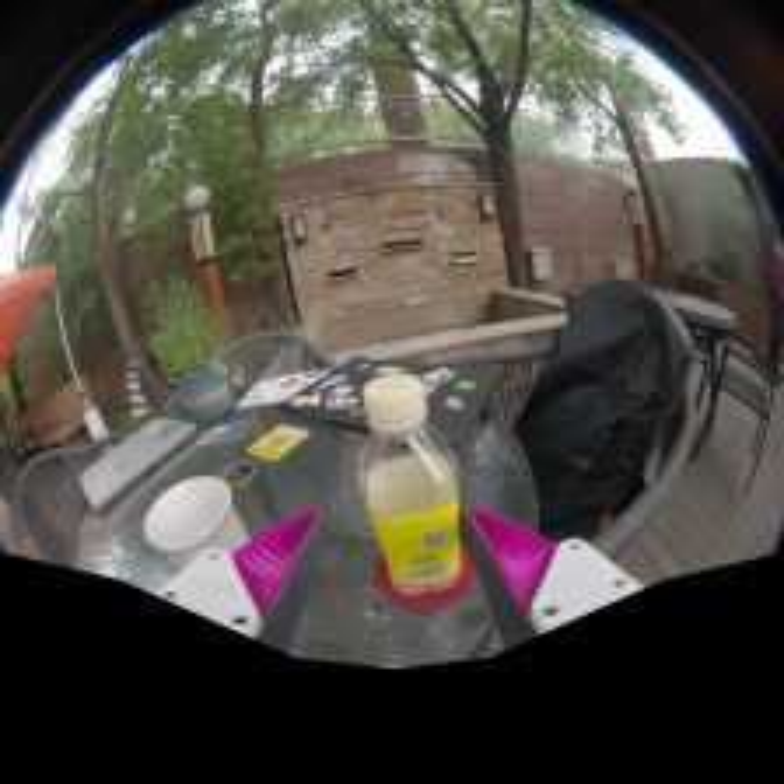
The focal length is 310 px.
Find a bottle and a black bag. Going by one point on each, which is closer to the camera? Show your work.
Bottle: at (407, 470), depth ≈ 12.5 cm
Black bag: at (610, 386), depth ≈ 33.4 cm
Compare the depths: 12.5 < 33.4
Closer to the camera: bottle
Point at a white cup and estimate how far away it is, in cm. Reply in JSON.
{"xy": [197, 516], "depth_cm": 22.8}
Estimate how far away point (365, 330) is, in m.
3.435
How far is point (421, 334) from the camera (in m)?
3.539
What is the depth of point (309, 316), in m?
3.336
